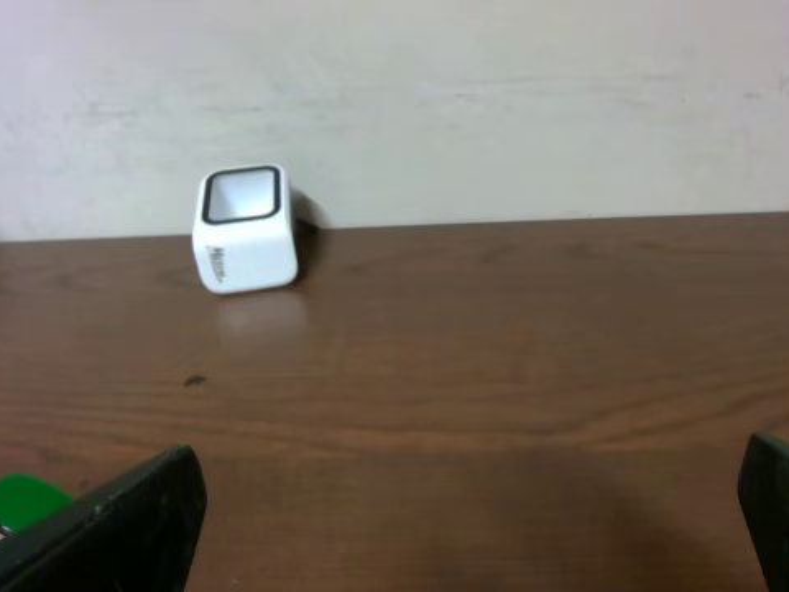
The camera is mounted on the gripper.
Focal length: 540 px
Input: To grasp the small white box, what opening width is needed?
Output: approximately 0.085 m
